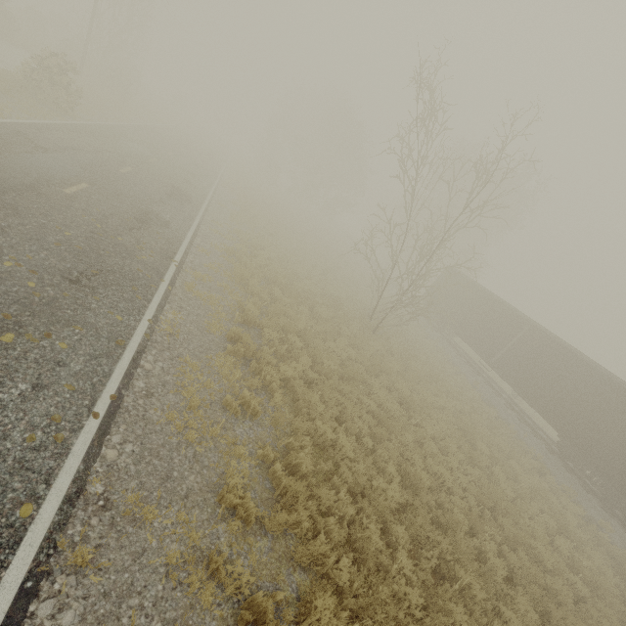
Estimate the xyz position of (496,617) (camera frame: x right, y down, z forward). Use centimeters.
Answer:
(383, 637, 654)

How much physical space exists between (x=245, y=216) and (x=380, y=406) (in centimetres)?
1473

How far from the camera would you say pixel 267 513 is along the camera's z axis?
4.96m

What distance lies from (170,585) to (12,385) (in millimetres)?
3484

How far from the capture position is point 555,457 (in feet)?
54.0

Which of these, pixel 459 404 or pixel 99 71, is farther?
pixel 99 71

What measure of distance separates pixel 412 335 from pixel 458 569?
52.4 ft

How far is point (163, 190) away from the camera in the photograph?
1545cm

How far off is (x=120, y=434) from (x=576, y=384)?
2036 cm

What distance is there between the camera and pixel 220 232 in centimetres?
1614

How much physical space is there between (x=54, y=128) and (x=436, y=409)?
20.8 meters

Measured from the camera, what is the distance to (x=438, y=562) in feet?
21.3

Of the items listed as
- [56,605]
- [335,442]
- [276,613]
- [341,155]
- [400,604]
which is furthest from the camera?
[341,155]

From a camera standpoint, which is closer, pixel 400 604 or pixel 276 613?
pixel 276 613

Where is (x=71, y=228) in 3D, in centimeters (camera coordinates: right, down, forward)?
(-639, -224, 830)

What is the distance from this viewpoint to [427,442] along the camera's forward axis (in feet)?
34.2

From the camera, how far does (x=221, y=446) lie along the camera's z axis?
233 inches

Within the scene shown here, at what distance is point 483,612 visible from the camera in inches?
237

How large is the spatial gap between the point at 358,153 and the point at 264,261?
104ft

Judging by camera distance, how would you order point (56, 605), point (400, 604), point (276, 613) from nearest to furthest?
point (56, 605) → point (276, 613) → point (400, 604)

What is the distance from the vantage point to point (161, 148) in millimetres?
23031

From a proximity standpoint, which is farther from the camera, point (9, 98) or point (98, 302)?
point (9, 98)
